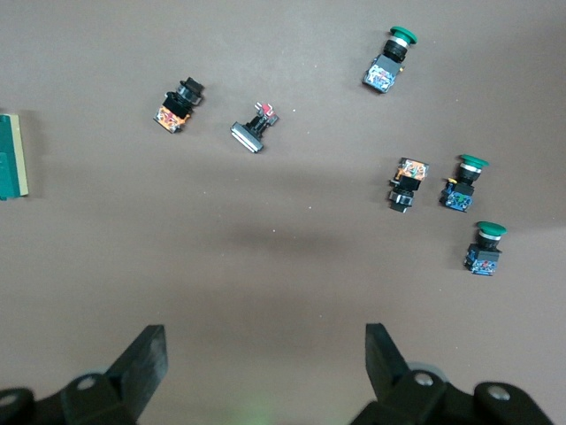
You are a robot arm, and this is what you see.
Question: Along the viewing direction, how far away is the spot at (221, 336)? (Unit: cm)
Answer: 59.9 centimeters.

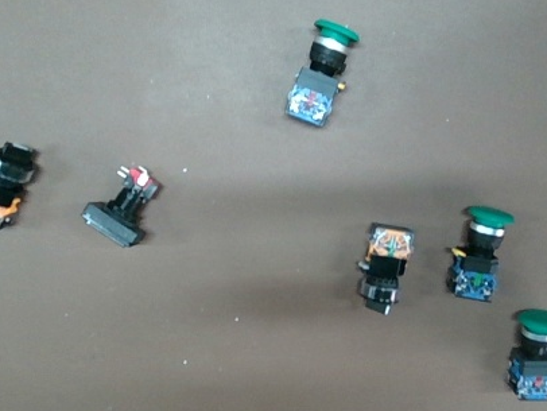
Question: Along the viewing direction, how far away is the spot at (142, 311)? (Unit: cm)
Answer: 48.8 centimeters.

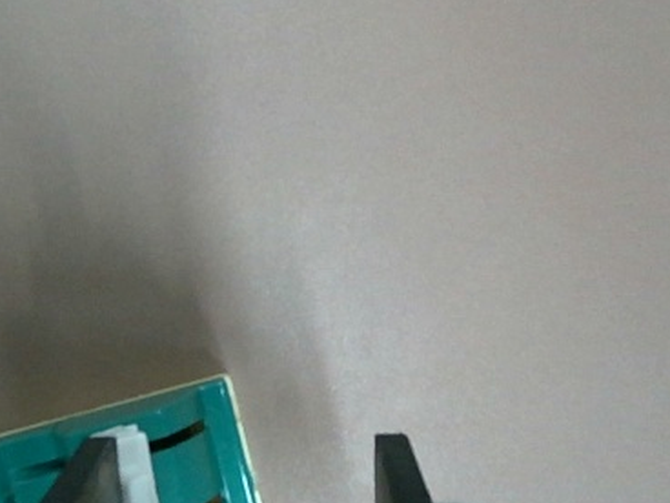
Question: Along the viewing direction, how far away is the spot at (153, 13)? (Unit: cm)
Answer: 24.6 centimeters.

